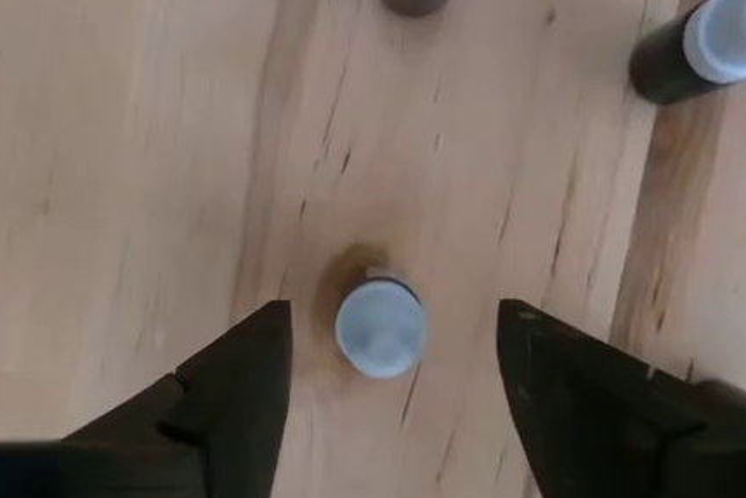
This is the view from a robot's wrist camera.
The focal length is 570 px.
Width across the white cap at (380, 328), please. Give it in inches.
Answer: My estimate is 0.8 in.
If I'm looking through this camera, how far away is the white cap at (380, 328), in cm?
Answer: It's roughly 11.1 cm from the lens.
